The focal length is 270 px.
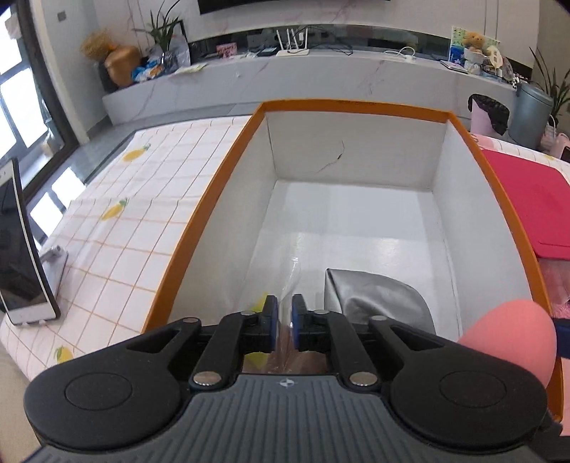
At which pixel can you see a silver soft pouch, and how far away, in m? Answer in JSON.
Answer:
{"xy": [374, 295], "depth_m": 0.189}

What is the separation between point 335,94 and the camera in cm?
143.6

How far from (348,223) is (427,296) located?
0.381 ft

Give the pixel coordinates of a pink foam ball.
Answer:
(513, 338)

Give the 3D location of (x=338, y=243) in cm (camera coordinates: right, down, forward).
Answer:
(5.5, 0.5, 27.2)

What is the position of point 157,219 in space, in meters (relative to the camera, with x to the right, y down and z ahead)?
(-0.170, -0.025, 0.324)

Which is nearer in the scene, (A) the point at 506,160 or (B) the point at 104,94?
(A) the point at 506,160

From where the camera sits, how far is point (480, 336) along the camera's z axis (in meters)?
0.081

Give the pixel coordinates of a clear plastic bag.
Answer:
(290, 285)

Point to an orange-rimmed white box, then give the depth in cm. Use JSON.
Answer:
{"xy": [210, 199], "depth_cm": 17.6}

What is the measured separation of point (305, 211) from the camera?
30.4 centimetres

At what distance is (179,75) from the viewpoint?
4.831ft

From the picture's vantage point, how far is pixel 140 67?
1.515 m

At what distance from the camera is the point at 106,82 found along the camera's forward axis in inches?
61.37

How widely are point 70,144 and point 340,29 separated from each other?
2.352 m

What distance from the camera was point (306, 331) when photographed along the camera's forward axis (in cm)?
9.7

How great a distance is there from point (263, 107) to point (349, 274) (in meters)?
0.193

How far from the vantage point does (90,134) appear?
1.772 meters

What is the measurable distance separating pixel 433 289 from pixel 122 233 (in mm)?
382

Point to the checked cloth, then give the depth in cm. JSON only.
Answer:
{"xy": [142, 199], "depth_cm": 35.8}

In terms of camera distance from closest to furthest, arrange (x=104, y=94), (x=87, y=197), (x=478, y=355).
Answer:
(x=478, y=355)
(x=87, y=197)
(x=104, y=94)

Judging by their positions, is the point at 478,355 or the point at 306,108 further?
the point at 306,108

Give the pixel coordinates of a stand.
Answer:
(53, 270)
